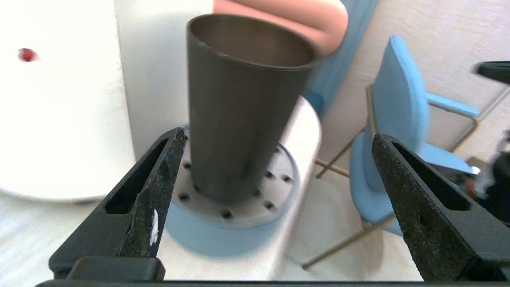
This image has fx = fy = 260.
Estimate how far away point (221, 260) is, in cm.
23.0
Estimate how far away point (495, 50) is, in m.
0.943
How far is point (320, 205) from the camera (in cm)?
128.3
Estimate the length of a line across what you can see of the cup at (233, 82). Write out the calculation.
True size ≈ 13.0 cm
Edge pixels: (191, 175), (262, 20)
Size in the image = √((262 - 191)² + (175 - 20)²) = 170 px
